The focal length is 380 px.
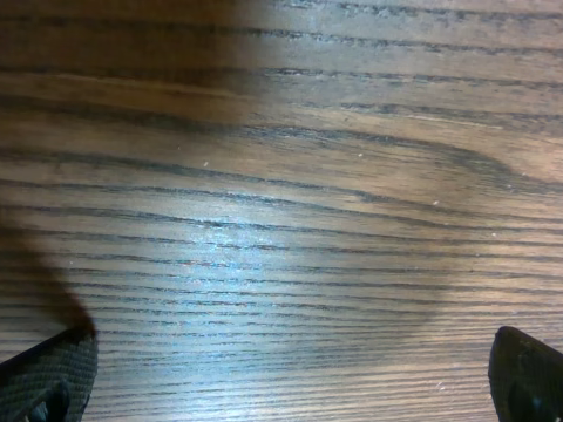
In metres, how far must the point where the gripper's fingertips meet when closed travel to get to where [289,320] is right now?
0.012

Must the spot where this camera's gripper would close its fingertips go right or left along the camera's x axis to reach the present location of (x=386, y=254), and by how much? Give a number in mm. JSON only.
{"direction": "right", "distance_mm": 27}

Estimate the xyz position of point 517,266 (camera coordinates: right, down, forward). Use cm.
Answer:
(7.1, 1.7, 11.2)

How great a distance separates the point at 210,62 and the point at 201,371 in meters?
0.086

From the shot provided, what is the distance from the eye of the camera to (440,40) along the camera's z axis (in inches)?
2.91

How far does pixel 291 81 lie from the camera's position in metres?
0.073

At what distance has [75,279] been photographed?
88 millimetres

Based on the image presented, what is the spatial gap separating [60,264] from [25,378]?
2.4 centimetres

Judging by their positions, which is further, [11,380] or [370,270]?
[370,270]

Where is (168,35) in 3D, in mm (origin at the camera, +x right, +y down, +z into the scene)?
(-19, -30, 66)

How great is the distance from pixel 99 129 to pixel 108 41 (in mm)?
16

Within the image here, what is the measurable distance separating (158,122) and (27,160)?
2.6 centimetres

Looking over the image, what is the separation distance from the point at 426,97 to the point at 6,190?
87 millimetres

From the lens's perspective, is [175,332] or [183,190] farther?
[175,332]

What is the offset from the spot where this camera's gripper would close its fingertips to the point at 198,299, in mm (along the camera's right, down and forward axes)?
(-21, -11, 2)

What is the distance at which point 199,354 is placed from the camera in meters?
0.108

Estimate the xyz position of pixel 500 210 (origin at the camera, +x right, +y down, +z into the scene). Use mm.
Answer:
(58, 0, 99)

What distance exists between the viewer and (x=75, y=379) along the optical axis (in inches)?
3.36

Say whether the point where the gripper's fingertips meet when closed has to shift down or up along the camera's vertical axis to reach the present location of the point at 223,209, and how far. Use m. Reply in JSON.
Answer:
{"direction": "up", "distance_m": 0.034}

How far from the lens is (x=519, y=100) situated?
0.275ft

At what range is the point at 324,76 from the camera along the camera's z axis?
0.074 metres

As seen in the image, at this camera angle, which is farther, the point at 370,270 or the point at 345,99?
the point at 370,270

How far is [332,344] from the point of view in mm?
115

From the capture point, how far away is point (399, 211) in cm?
9.4
